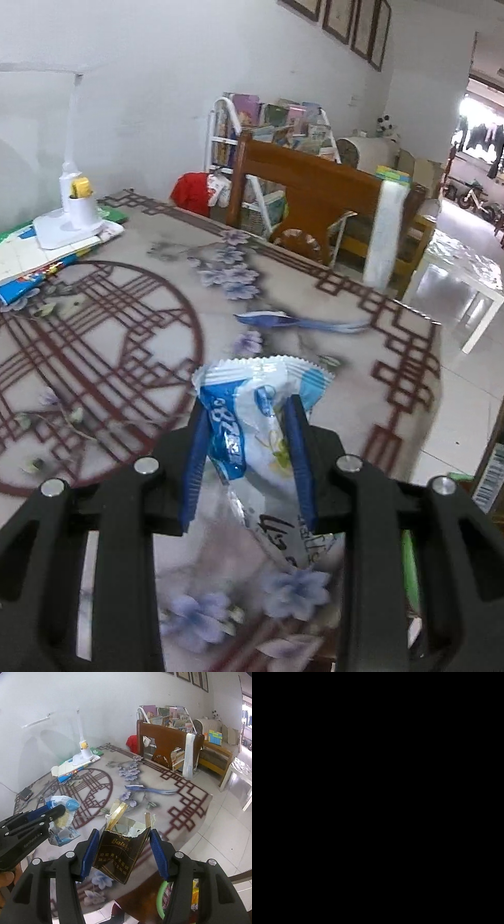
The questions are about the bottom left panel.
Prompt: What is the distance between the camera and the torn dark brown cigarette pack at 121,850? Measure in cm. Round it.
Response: 11 centimeters.

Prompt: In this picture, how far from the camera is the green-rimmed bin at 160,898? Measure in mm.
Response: 245 millimeters.

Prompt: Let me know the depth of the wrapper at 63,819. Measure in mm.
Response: 173 millimeters.

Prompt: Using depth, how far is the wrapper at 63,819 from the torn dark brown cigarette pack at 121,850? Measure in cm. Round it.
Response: 12 centimeters.

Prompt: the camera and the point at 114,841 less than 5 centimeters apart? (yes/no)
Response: No.

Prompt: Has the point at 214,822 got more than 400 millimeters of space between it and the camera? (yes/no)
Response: Yes.

